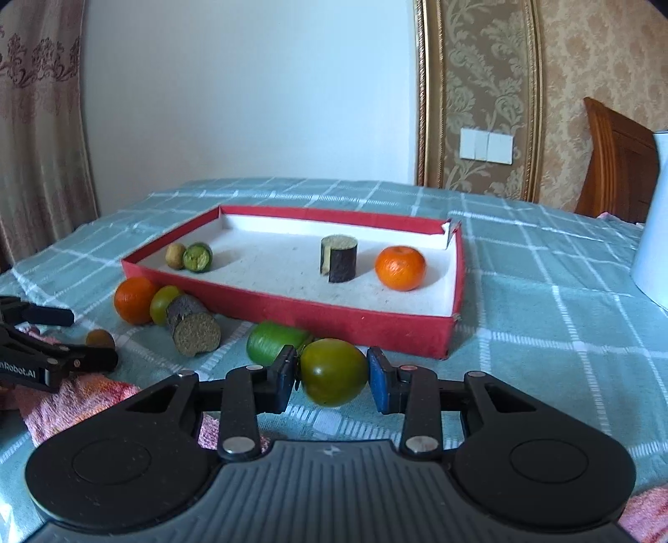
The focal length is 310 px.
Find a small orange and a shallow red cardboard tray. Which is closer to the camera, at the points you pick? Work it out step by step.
Small orange: pixel (400, 266), depth ≈ 25.7 cm
Shallow red cardboard tray: pixel (413, 334), depth ≈ 19.0 cm
Compare the depths: 19.0 < 25.7
Closer: shallow red cardboard tray
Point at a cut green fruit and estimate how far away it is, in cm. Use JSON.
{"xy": [198, 257], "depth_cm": 30.1}
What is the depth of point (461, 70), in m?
0.668
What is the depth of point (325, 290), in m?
0.277
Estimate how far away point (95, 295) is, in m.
0.275
